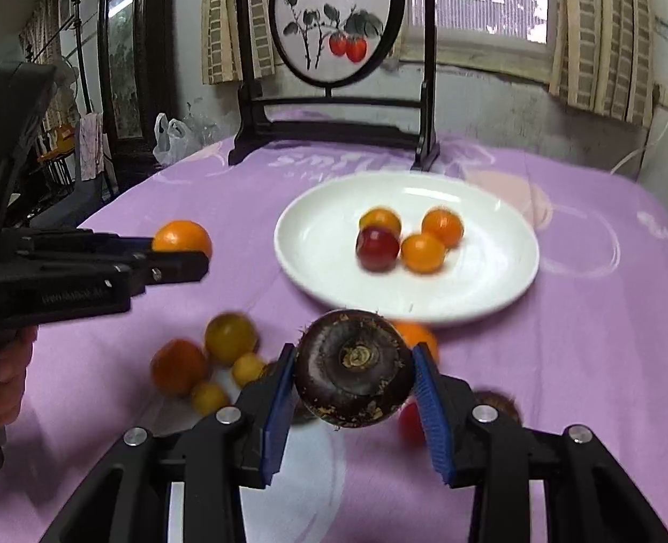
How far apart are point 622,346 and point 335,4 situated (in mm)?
562

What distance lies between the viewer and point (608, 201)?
35.5 cm

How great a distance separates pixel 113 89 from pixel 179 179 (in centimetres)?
150.6

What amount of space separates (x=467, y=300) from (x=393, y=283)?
0.066 meters

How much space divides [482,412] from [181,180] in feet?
1.827

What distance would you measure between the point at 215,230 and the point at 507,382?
344 millimetres

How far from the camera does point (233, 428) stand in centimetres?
7.1

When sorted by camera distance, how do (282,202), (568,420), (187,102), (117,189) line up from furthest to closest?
(117,189)
(187,102)
(282,202)
(568,420)

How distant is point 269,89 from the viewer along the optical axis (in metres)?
1.196

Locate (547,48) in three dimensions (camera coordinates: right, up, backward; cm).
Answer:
(64.2, 69.1, -67.7)

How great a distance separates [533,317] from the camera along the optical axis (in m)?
0.239

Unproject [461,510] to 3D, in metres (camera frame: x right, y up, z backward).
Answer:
(0.068, -0.134, -0.138)

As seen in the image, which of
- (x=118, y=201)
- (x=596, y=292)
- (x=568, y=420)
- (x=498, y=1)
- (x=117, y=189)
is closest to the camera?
(x=568, y=420)

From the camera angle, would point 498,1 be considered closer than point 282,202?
No

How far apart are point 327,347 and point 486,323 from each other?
0.605ft

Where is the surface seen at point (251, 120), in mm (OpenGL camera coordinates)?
(-164, 292, -581)

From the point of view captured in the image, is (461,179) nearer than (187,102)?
Yes

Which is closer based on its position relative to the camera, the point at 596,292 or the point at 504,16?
the point at 596,292

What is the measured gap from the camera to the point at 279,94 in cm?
119.1

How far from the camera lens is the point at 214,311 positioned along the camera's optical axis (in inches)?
10.92

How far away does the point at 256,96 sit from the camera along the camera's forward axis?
1.861ft

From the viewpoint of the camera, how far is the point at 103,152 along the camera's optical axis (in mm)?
1543

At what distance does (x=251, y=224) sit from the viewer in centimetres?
38.2
